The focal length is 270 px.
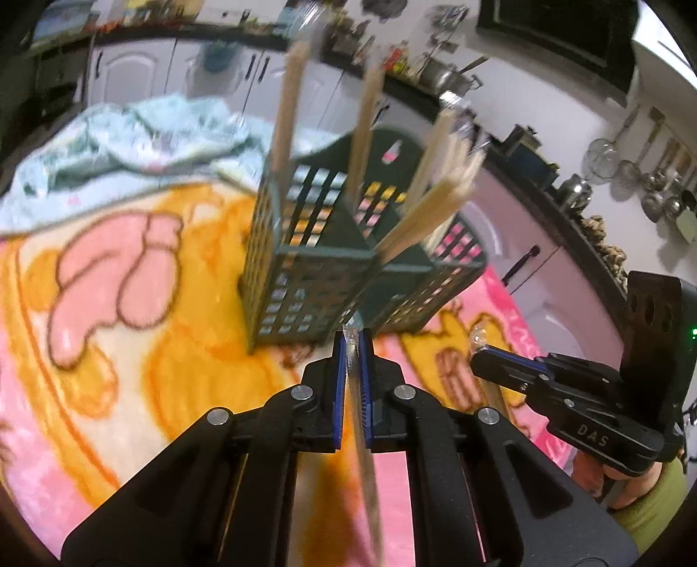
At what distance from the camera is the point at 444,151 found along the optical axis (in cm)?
20.6

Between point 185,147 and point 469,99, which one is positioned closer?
point 185,147

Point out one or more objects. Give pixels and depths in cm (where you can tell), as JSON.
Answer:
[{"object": "thin clear utensil", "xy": [363, 457]}, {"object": "dark green holder", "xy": [304, 279], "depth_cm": 14.3}]

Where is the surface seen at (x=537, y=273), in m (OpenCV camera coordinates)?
(0.396, -0.008, 0.462)

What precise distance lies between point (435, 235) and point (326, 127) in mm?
1224

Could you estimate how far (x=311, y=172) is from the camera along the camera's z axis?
0.169 meters

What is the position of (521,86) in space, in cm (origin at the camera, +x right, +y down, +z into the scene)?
(80.5, -89.0, 81.5)

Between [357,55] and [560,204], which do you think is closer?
[560,204]

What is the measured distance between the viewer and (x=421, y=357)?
0.256 m

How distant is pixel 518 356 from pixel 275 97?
1347 millimetres

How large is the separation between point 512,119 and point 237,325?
4.371 feet

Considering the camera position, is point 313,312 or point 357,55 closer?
point 313,312

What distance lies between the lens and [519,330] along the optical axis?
1.233 feet

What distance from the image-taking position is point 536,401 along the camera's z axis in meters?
0.109

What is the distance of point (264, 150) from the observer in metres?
0.326

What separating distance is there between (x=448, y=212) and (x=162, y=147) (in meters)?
0.351

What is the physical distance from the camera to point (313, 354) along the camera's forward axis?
0.690 feet

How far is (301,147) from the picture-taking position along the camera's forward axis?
39.0 centimetres
